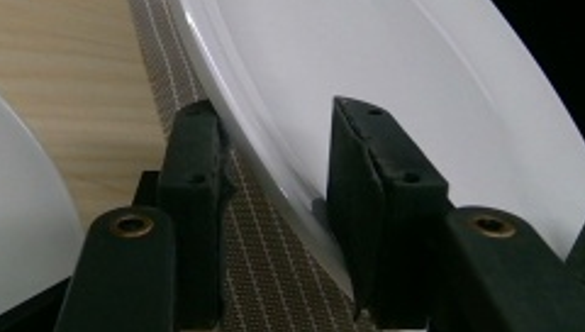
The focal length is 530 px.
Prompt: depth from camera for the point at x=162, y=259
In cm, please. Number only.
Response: 6.3

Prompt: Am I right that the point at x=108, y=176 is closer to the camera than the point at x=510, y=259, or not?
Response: No.

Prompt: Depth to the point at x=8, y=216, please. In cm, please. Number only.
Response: 15.8

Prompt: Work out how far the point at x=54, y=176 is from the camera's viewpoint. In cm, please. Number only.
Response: 16.6

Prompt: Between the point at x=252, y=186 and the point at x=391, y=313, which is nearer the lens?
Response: point at x=391, y=313

